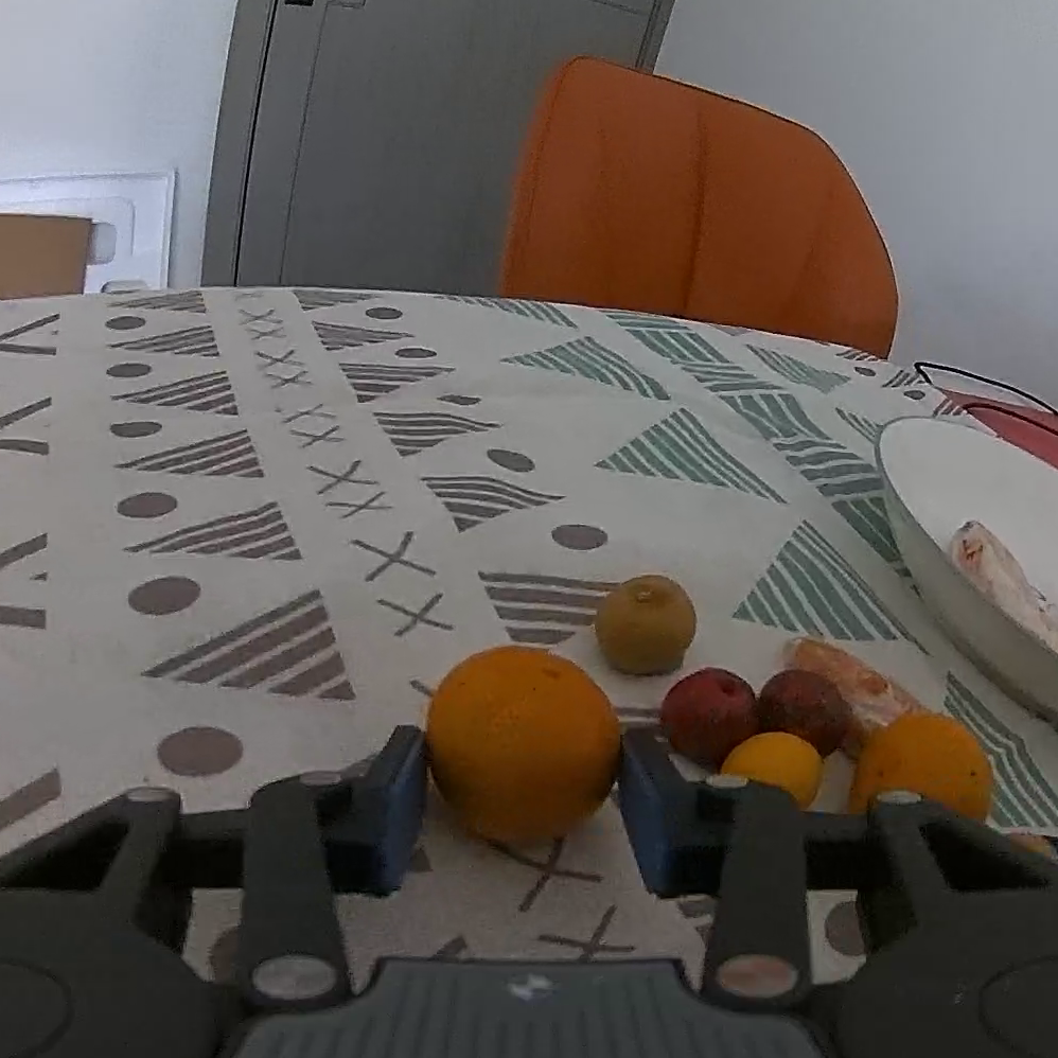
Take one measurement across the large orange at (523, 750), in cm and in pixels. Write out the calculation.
Actual size ≈ 4.0 cm
Edge pixels: (523, 647), (523, 846)
Apparent size = 846 - 647 = 199 px
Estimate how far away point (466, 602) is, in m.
0.215
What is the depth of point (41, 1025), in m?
0.046
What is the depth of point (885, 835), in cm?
8.5
